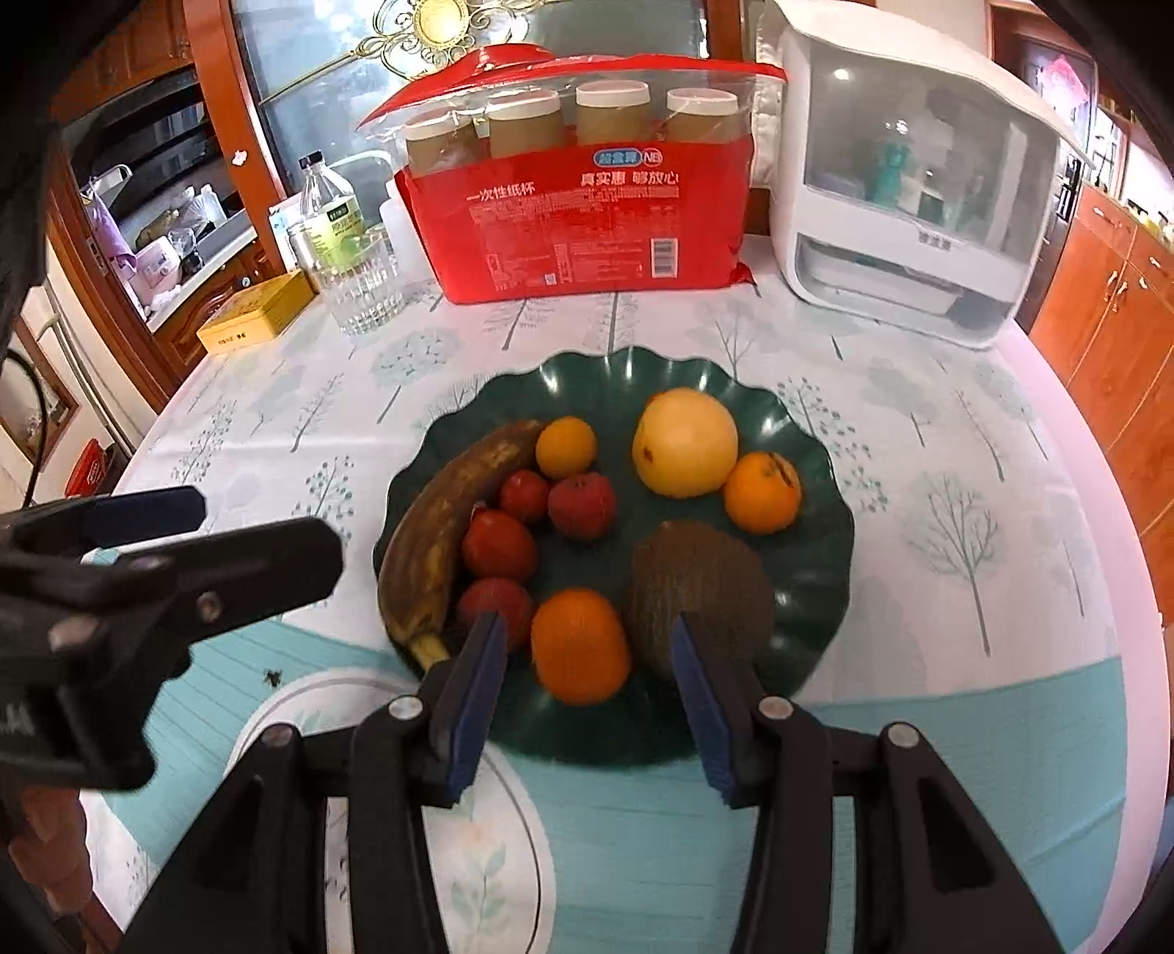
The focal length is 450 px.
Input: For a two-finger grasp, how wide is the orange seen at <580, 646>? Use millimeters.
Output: ~37 millimeters
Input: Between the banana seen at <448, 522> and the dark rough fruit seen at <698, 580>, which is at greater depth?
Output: the banana
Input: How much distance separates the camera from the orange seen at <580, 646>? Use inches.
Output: ~6.3 inches
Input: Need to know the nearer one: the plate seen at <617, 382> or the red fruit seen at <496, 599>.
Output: the red fruit
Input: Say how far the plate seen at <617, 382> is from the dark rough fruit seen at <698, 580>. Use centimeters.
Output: ~16.2 centimeters
